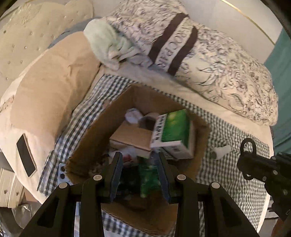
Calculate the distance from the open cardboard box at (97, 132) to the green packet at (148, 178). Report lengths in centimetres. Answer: approx. 15.4 cm
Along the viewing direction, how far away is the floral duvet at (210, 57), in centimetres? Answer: approx. 37.7 cm
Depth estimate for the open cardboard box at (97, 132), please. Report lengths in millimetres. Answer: approx. 233 mm
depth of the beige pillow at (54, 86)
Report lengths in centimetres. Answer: approx. 28.2 cm
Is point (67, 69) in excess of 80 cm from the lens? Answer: no
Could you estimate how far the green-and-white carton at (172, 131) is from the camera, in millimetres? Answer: approx. 245 mm
